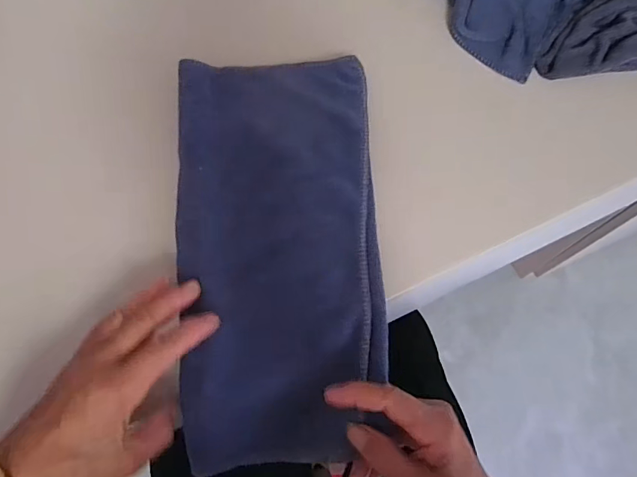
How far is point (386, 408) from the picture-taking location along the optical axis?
0.29 metres

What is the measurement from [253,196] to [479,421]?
88.0 cm

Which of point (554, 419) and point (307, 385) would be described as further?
point (554, 419)

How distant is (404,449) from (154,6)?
563 millimetres

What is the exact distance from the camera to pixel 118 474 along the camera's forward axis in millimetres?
263

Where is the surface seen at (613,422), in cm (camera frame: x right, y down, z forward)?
(67.8, 42.3, 99.4)

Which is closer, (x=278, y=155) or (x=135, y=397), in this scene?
(x=135, y=397)

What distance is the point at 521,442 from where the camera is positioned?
97.1 centimetres

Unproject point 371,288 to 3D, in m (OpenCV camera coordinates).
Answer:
(0.042, 0.040, 0.344)

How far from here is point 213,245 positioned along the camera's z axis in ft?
1.14

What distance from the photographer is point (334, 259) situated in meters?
0.34

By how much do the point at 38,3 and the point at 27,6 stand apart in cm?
1.3

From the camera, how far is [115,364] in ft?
0.92

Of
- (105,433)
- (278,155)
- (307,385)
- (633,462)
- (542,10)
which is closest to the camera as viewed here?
(105,433)

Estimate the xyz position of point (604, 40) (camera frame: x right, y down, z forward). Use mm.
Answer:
(267, -184, 412)

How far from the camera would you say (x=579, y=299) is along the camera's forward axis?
42.52 inches

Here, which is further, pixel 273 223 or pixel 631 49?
pixel 631 49

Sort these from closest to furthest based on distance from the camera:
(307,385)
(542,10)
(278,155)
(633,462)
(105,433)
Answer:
(105,433) → (307,385) → (278,155) → (542,10) → (633,462)

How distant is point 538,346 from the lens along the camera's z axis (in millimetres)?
1041

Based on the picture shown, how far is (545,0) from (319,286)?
359mm

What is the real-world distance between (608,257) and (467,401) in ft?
1.74

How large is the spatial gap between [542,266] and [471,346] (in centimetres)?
25.1

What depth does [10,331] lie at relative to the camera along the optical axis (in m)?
0.36
